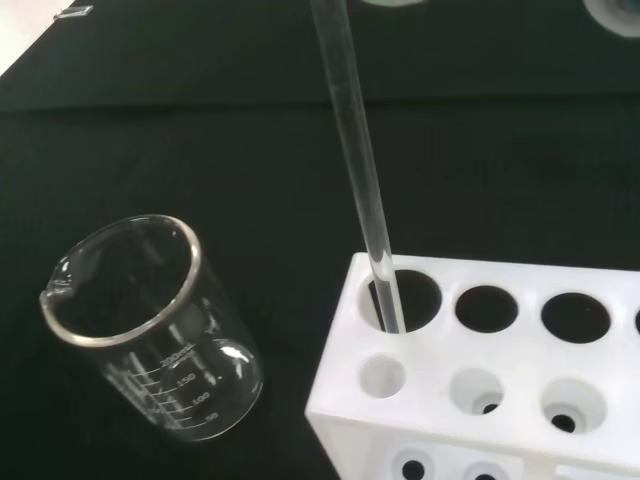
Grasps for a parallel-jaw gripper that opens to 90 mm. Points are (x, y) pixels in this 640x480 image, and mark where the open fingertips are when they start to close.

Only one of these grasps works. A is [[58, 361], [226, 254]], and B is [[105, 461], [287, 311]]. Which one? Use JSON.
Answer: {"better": "A", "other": "slips"}

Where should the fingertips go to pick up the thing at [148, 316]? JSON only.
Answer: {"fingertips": [[61, 379], [233, 256]]}

